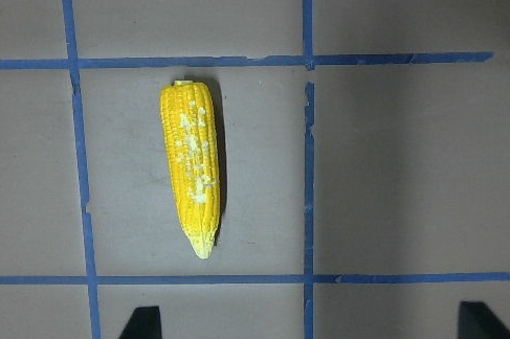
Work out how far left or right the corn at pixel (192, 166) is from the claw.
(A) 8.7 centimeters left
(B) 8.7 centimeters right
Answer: A
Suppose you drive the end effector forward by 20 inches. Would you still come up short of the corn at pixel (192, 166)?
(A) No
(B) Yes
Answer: A
